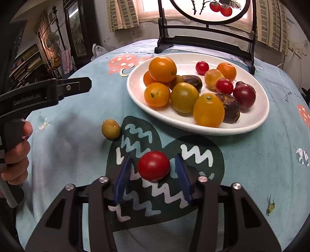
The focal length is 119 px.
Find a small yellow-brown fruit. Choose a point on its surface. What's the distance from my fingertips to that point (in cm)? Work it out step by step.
Where the fingertips would meet: at (154, 159), depth ≈ 12.9 cm
Small yellow-brown fruit: at (110, 129), depth ≈ 14.2 cm
Ahead = object depth - fingertip depth = 14.2 - 12.9 = 1.3 cm
Right of the fingertips ≈ -5.5 cm
Down from the fingertips ≈ -3.3 cm
Distance = sqrt(ahead^2 + right^2 + down^2) = sqrt(1.3^2 + (-5.5)^2 + (-3.3)^2) = 6.5 cm
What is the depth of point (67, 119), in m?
0.194
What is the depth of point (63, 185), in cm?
11.2
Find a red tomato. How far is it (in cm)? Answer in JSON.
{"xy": [154, 165], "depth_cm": 10.3}
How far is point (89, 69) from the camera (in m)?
0.335
